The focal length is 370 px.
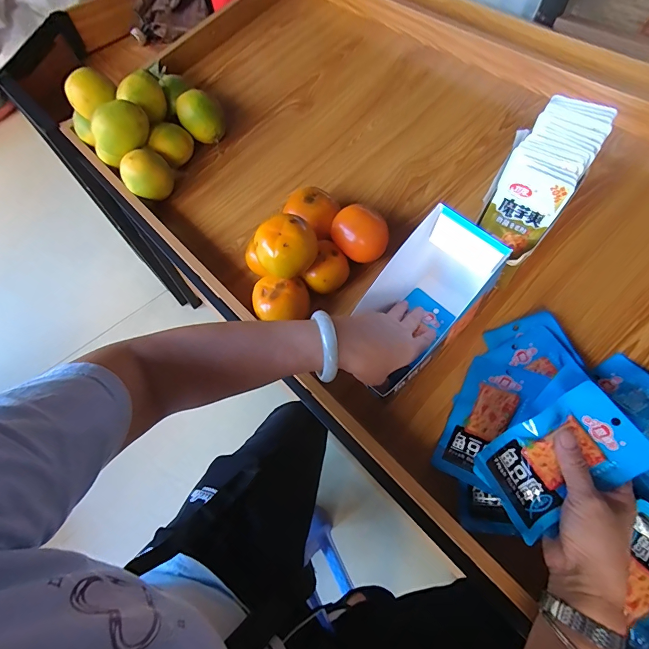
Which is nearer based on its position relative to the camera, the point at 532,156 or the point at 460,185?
the point at 532,156

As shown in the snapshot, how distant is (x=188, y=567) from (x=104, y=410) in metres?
0.271

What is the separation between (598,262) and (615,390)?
17.9 cm

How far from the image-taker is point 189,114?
0.655m

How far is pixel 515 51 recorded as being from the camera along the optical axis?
25.98 inches

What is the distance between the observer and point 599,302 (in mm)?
476

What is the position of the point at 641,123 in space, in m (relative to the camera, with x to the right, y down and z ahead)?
(0.479, -0.305, 0.559)

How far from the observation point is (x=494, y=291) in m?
0.506

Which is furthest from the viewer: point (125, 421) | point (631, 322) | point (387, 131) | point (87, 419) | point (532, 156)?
point (387, 131)

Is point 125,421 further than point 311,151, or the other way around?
point 311,151

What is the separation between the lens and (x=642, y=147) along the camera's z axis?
546 mm

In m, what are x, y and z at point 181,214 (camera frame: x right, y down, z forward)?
(-0.256, -0.198, 0.663)

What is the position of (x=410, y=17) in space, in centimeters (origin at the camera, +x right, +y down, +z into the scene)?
(17.2, -61.1, 73.7)

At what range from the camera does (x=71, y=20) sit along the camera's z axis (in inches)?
42.44

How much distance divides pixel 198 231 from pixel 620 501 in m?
0.648

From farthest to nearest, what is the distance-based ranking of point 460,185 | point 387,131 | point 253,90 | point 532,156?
point 253,90
point 387,131
point 460,185
point 532,156

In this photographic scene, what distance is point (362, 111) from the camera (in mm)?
680

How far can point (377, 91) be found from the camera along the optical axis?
69.3cm

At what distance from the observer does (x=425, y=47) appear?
711 mm

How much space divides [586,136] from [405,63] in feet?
1.454

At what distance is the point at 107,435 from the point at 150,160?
19.67 inches

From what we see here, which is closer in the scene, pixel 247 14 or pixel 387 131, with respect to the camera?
pixel 387 131

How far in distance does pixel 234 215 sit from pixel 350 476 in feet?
2.396
